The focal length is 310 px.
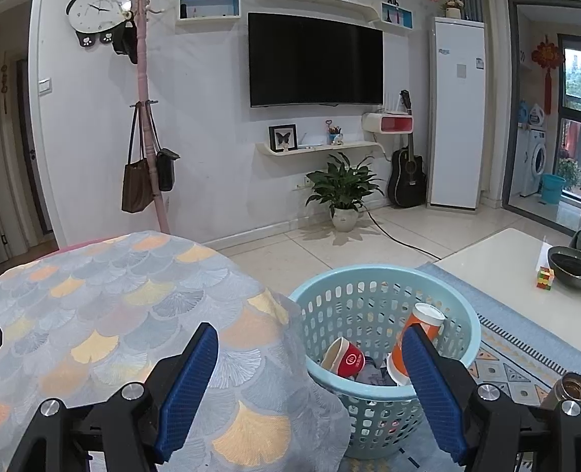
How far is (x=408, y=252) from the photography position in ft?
6.020

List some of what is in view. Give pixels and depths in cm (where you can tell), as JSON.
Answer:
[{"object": "colour cube", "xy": [547, 278], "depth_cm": 73.5}, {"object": "red cup", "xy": [346, 359], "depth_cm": 47.3}, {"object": "orange cup", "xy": [420, 318]}, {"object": "low white coffee table", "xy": [515, 268], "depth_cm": 86.6}, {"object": "dark bowl", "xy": [576, 268], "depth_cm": 75.4}, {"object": "basket", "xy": [364, 430], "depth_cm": 32.8}]

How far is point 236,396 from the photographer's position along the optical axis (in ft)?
0.644

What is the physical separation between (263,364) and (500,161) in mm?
2913

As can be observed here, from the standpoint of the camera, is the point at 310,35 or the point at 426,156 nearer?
the point at 310,35

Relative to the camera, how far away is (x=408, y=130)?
2.243m

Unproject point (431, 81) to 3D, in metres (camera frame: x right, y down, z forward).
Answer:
(1.178, -1.354, 2.248)

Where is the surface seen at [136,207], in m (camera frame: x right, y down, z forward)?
(-0.757, -0.146, 1.402)

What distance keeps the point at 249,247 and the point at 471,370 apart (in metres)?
1.624

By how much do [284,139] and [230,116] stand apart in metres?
0.392

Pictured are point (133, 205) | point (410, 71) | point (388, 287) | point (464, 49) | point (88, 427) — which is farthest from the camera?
point (410, 71)

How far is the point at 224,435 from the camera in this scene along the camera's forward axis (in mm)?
167

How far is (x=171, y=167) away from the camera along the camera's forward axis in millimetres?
1501

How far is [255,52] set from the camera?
1620 mm

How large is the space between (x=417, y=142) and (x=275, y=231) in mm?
1491

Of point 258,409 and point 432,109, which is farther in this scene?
point 432,109

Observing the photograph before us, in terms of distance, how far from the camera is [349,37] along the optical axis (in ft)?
6.009

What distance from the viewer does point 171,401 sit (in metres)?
0.070
